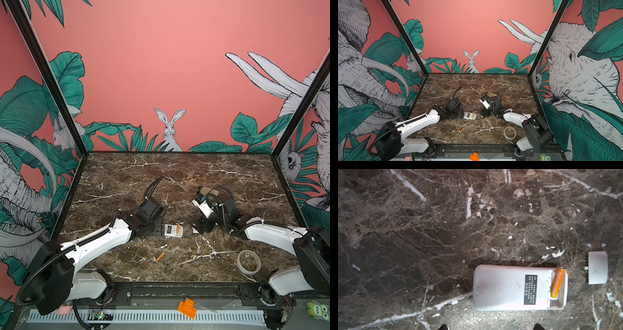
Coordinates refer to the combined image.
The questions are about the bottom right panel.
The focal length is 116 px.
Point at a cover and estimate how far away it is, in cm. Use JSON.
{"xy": [597, 267], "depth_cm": 18.5}
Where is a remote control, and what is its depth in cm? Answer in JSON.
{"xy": [519, 287], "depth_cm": 15.0}
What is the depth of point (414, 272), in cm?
14.6
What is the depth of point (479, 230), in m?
0.157
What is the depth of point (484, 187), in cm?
15.6
